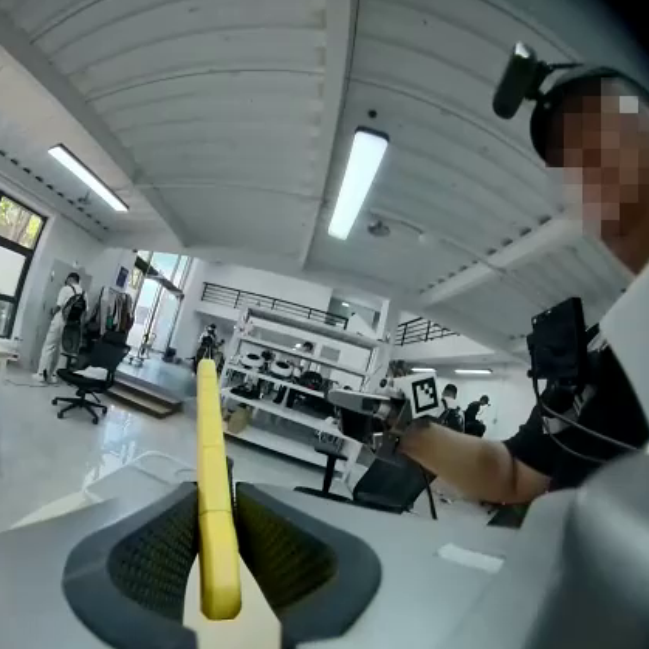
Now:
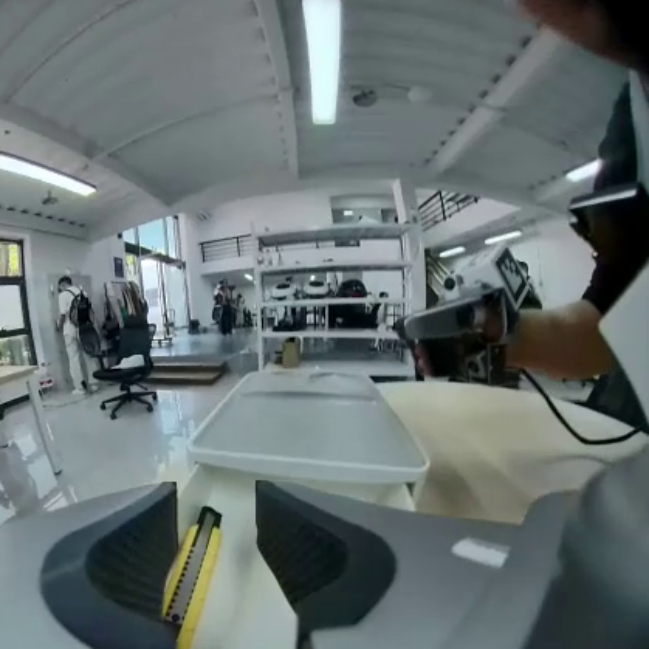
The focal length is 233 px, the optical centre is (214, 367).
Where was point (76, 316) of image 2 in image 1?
[68, 312]
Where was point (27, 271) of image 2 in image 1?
[38, 247]
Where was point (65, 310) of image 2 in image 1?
[61, 303]
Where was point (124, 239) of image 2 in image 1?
[138, 254]
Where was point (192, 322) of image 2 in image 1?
[169, 351]
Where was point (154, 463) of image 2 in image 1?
[82, 472]
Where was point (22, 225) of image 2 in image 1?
[53, 205]
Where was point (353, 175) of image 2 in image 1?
[352, 282]
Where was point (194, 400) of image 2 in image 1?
[141, 426]
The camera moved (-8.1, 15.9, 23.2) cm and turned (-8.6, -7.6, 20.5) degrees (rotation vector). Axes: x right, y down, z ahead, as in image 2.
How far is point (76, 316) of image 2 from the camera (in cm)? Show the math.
In image 1: (68, 312)
Lens distortion: too large to triangulate
Estimated depth ≈ 286.4 cm
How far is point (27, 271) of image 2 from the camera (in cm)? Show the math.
In image 1: (38, 247)
Lens distortion: too large to triangulate
Estimated depth ≈ 299.8 cm
